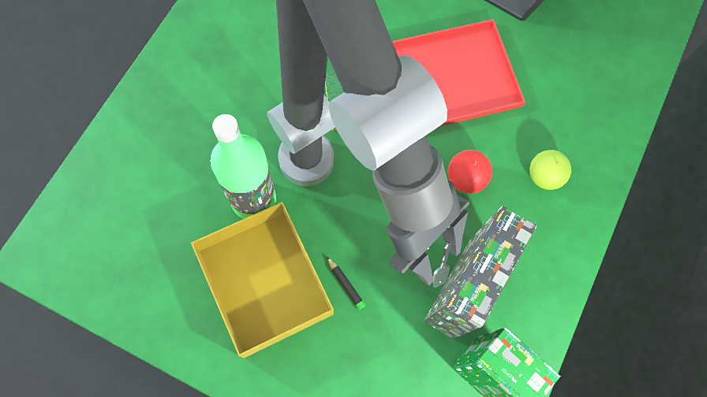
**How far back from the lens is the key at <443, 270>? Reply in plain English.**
Measured from the camera, the key at <443, 270> is 28.7 inches away.

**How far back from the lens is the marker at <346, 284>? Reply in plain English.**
Measured from the camera, the marker at <346, 284> is 38.9 inches away.

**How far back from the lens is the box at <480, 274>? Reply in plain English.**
Measured from the camera, the box at <480, 274> is 32.0 inches away.

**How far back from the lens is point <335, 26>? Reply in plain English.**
Measured from the camera, point <335, 26> is 19.3 inches away.

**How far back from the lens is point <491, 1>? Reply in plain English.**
Measured from the camera, point <491, 1> is 45.7 inches away.

